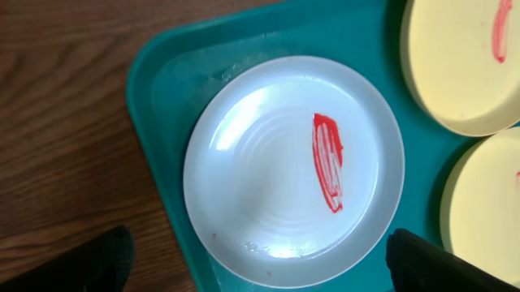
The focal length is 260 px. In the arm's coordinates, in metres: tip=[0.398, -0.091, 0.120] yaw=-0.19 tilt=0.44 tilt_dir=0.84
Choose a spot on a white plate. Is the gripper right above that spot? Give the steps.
White plate: pixel (276, 178)
Where the gripper would land: (224, 176)
Offset right in the image ≈ 0.044 m
Offset up in the image ≈ -0.004 m
Image right, in the arm's axes = (cos(yaw), sin(yaw)) = (cos(-0.19), sin(-0.19)) = (0.982, -0.189)
Image up, in the arm's axes = (-sin(yaw), cos(yaw)) = (0.189, 0.982)
Move = offset right × image right + offset up × image up = 0.044 × (0.982, -0.189) + (-0.004) × (0.189, 0.982) = (0.042, -0.012) m
Goal = tip + move = (0.398, -0.091) + (0.042, -0.012) = (0.440, -0.103) m
Length of the move = √(0.042² + (-0.012)²) = 0.044 m
Lined up (within 0.02 m)? 0.044 ≥ 0.02, so no
